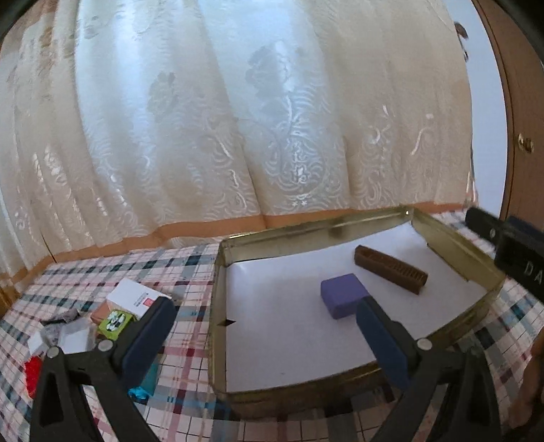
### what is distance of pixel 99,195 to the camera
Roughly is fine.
0.32 m

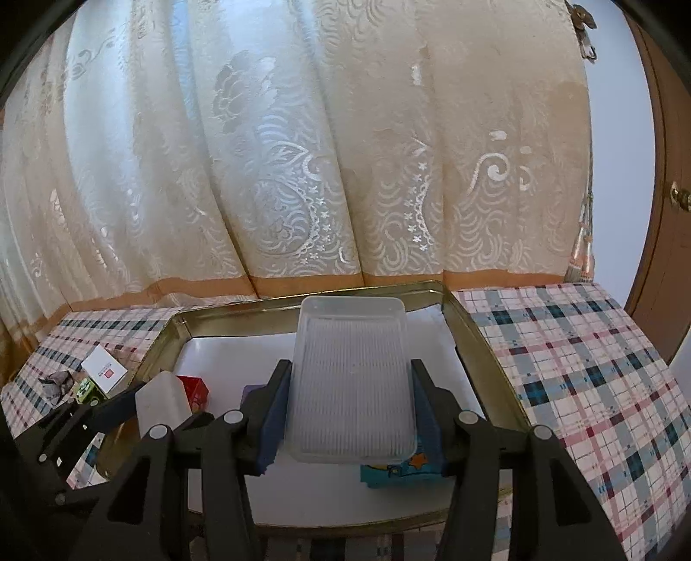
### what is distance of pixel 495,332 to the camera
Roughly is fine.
0.25 m

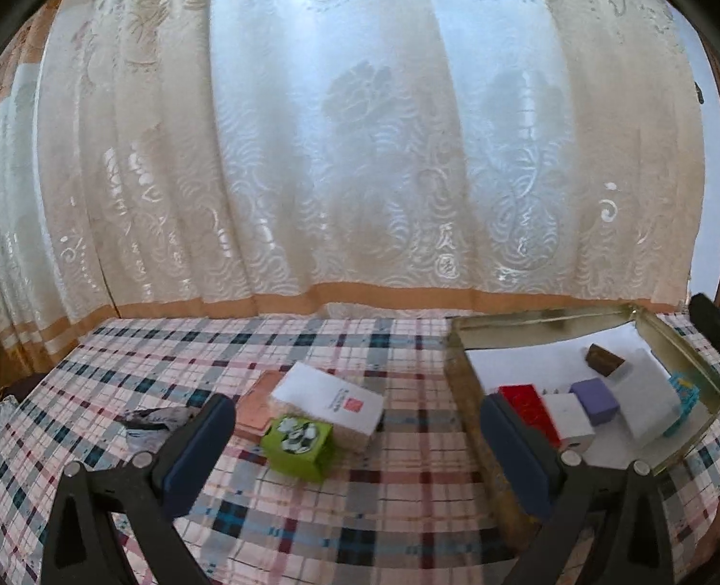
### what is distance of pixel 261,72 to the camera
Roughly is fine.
0.25 m

